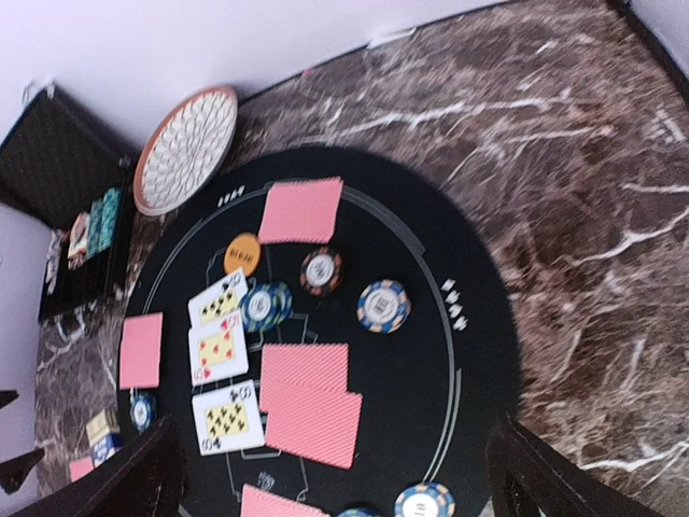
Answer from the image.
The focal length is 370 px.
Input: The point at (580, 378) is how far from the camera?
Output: 22 centimeters
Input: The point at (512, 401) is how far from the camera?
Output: 23 centimeters
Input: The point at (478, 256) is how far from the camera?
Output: 28 centimeters
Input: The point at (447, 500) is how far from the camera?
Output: 22 centimeters
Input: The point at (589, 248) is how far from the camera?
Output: 24 centimeters
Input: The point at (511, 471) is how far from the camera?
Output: 8 centimeters
